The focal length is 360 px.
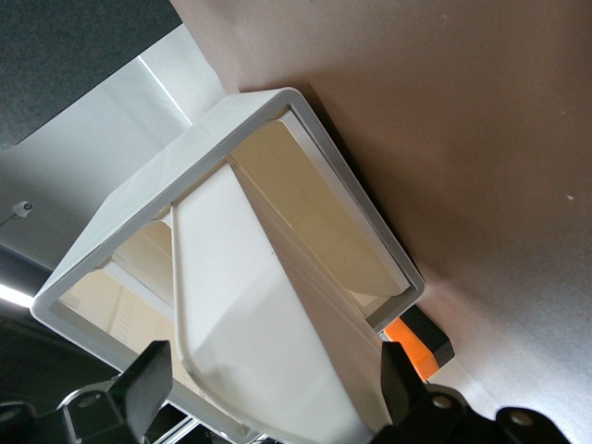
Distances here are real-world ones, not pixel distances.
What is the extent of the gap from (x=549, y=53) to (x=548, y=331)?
19.2 centimetres

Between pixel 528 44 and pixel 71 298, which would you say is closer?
pixel 528 44

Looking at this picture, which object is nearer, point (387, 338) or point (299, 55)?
point (299, 55)

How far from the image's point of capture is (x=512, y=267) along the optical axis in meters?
0.214

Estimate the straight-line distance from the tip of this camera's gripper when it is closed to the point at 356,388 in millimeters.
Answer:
43

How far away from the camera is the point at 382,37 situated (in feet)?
0.564

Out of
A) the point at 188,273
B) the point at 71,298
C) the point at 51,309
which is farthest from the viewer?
the point at 71,298

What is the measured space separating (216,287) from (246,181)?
134 mm

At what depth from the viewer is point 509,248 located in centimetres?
20.2

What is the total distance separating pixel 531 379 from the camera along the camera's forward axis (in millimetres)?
318

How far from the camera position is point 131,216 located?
29.3 cm

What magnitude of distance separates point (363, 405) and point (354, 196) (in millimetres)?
243

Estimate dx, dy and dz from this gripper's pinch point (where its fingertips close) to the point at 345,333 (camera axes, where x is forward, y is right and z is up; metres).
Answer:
(0.018, 0.034, 0.007)

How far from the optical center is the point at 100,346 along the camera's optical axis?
320 millimetres

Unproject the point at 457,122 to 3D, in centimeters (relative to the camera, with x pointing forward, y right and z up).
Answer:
(16.7, 7.4, 4.8)

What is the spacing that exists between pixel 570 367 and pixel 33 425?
0.952 ft

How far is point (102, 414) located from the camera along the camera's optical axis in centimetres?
9.8

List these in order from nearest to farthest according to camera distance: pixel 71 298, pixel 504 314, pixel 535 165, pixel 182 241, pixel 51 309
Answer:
pixel 535 165
pixel 182 241
pixel 504 314
pixel 51 309
pixel 71 298

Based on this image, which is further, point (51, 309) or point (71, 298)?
point (71, 298)

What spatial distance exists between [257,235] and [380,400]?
0.109m

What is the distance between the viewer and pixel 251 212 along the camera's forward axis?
232 millimetres

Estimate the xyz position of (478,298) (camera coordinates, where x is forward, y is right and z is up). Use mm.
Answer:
(297, 150, -60)

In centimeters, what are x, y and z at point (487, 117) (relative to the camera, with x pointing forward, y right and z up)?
(14.8, 7.8, 4.5)

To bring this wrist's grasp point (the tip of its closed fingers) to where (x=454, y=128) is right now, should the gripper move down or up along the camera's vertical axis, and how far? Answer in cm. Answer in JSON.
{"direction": "up", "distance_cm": 10.9}

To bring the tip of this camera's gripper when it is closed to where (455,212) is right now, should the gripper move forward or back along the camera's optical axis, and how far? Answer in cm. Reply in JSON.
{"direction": "forward", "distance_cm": 6.6}

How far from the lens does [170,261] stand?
41.1 cm

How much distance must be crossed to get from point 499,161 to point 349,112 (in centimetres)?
13.5
